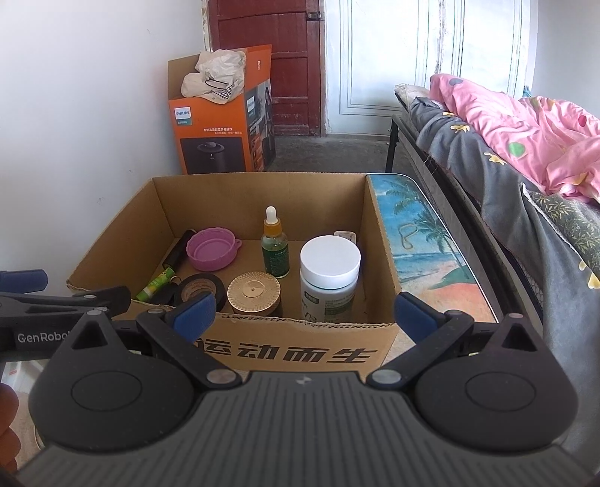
3D distance between the spot at (148,238) and the spot at (129,329) (millimetres) = 324
3D distance between the spot at (92,253) and the spot at (85,256) (millimetres) = 11
3D distance between the spot at (200,321) and the spot at (507,84) (millimetres) = 2410
sensor-to-spot at (85,256) distance (millimetres) = 228
the spot at (92,253) camera depth (millimetres) = 238
the spot at (129,329) camera depth (millimetres) = 73
